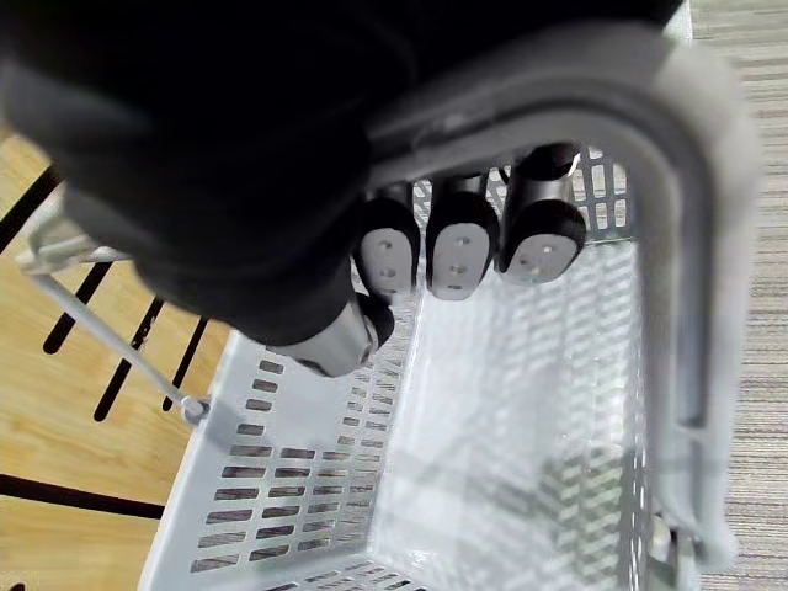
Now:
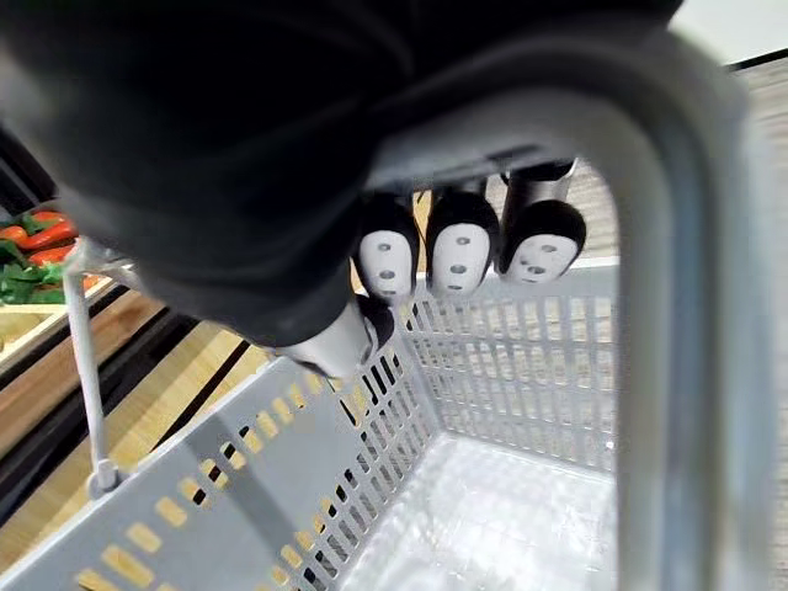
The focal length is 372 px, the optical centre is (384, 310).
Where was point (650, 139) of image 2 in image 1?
on the gripper
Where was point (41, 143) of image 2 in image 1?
on the gripper
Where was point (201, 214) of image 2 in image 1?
on the gripper
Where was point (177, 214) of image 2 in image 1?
on the gripper
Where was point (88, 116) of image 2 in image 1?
on the gripper
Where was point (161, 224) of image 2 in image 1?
on the gripper
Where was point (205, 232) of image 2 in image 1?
on the gripper
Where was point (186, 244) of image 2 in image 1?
on the gripper
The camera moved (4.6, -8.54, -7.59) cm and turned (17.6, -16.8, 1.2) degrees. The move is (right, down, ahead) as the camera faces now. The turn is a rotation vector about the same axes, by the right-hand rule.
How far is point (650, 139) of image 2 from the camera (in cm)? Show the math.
In image 1: it moves with the camera, so can't triangulate
Estimated depth ≈ 4.4 cm
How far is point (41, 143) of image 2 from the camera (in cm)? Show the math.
In image 1: it moves with the camera, so can't triangulate
Estimated depth ≈ 4.6 cm
